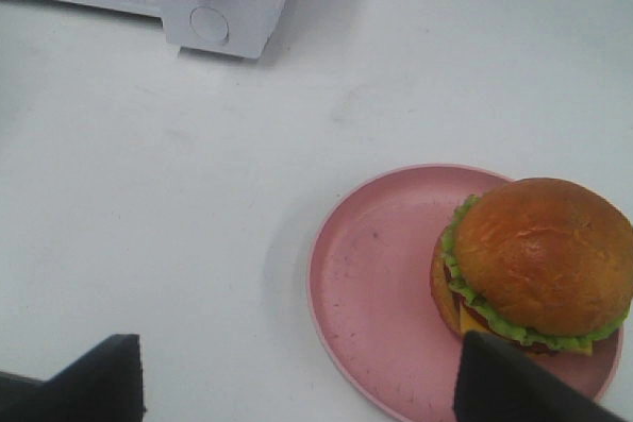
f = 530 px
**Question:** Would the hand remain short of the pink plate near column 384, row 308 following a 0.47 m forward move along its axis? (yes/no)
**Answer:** no

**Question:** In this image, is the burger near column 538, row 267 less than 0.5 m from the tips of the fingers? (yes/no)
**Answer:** yes

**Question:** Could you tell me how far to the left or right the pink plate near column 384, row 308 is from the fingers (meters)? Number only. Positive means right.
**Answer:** 0.066

